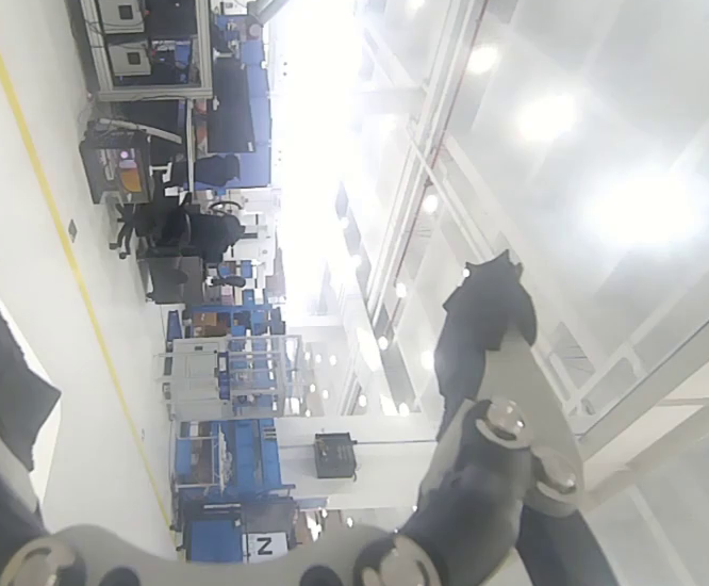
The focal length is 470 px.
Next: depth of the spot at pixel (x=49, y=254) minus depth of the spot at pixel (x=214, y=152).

-1.05 m.

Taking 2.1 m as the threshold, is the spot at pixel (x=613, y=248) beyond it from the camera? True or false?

True.

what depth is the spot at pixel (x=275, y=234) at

5.80 m.

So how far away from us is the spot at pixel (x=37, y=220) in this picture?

2.12 m.

